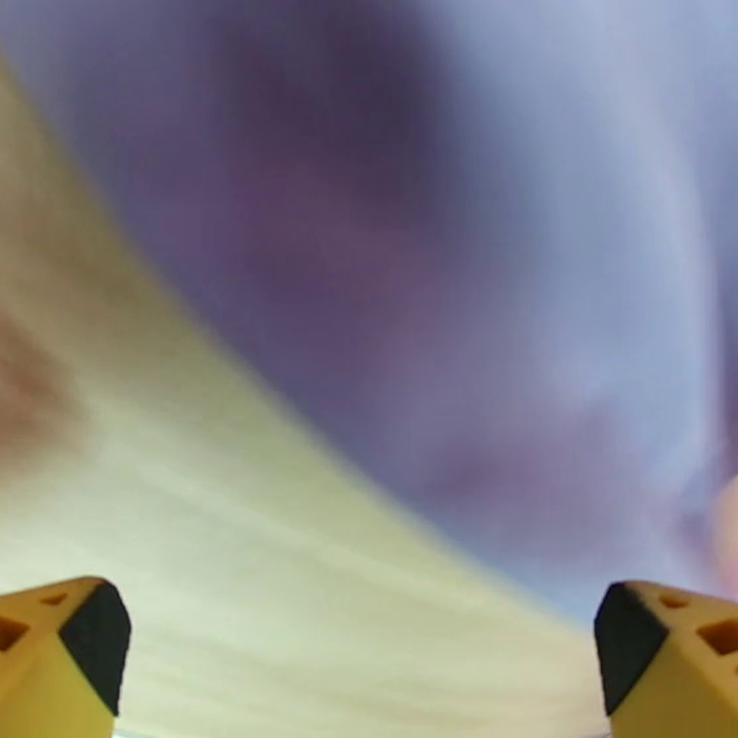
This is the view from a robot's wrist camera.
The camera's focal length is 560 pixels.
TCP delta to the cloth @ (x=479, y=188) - right: 37 mm; up: 53 mm; forward: 111 mm
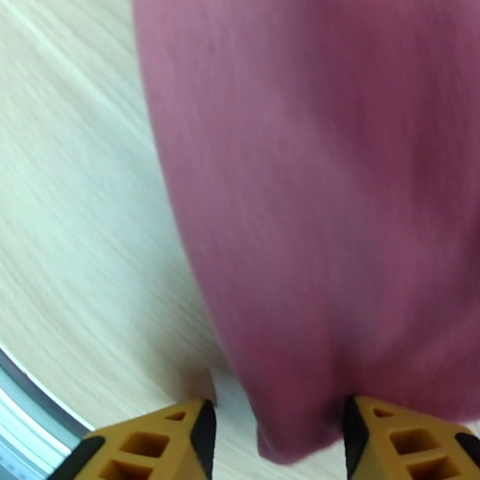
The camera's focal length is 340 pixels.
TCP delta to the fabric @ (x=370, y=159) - right: 18 mm; up: 71 mm; forward: 12 mm
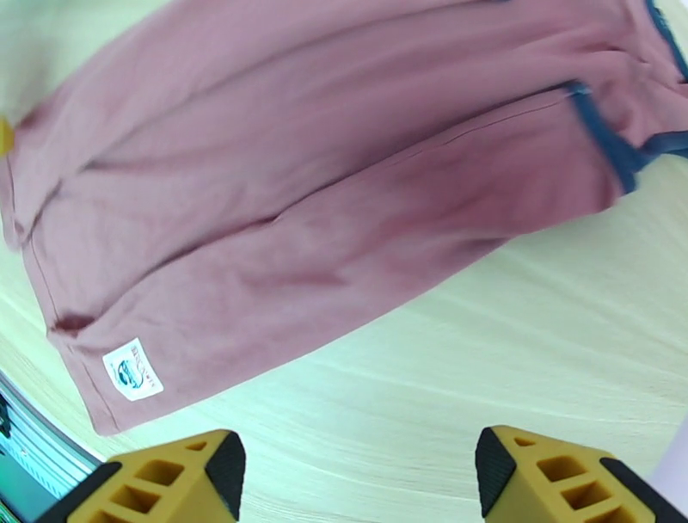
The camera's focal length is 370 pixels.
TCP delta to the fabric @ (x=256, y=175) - left: 59 mm; up: 43 mm; forward: 144 mm
